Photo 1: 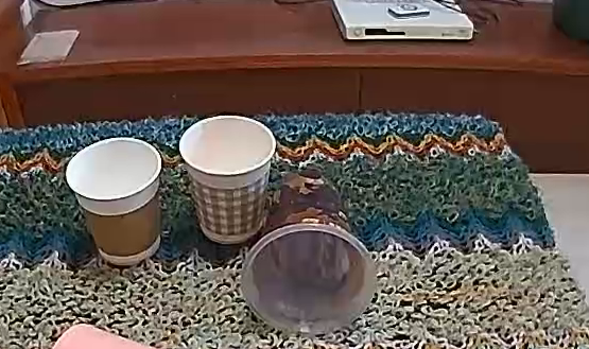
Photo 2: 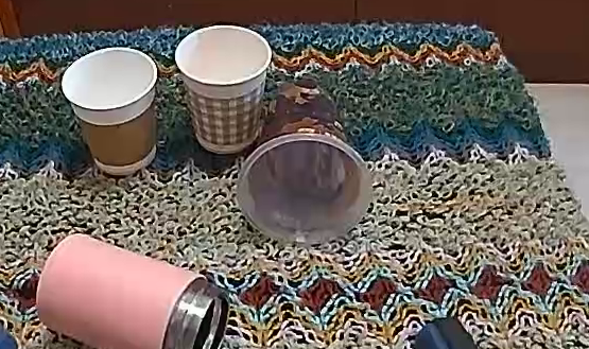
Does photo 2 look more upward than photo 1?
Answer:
no
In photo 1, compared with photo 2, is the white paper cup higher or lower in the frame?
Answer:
lower
